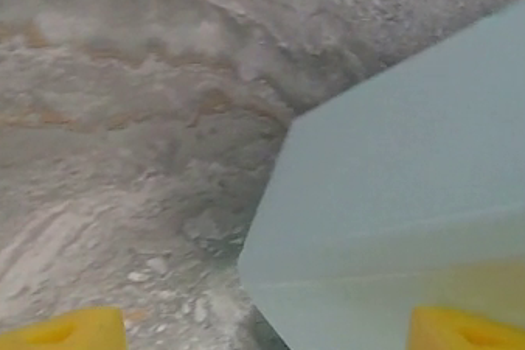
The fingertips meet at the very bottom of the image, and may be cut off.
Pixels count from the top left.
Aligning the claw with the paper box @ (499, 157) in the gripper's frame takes 1.3 inches to the right and 1.1 inches up.
